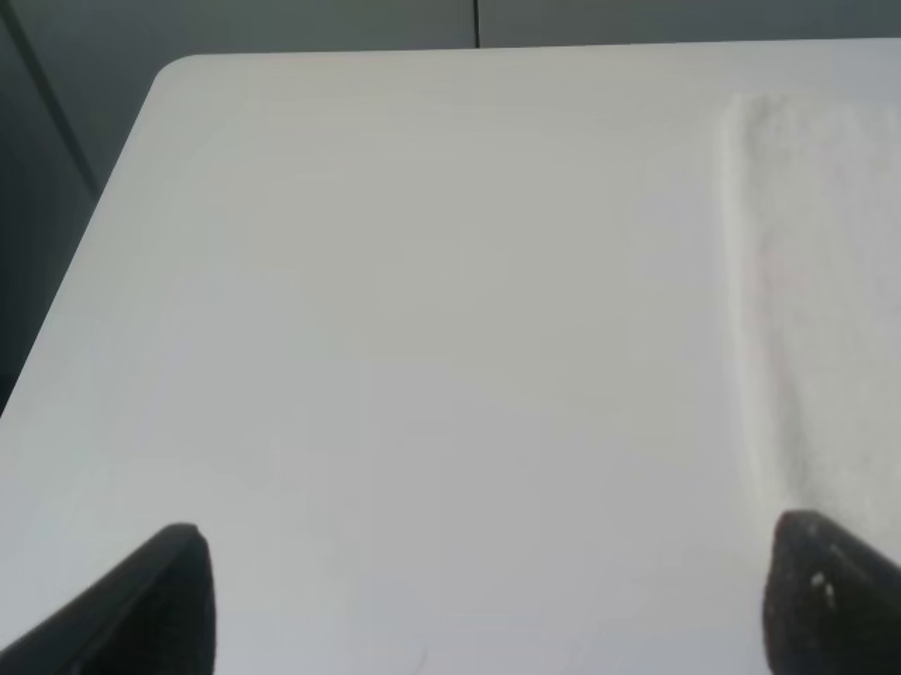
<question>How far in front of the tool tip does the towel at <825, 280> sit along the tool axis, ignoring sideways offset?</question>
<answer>Approx. 14.7 in.</answer>
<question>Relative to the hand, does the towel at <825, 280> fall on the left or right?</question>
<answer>Should be right.</answer>
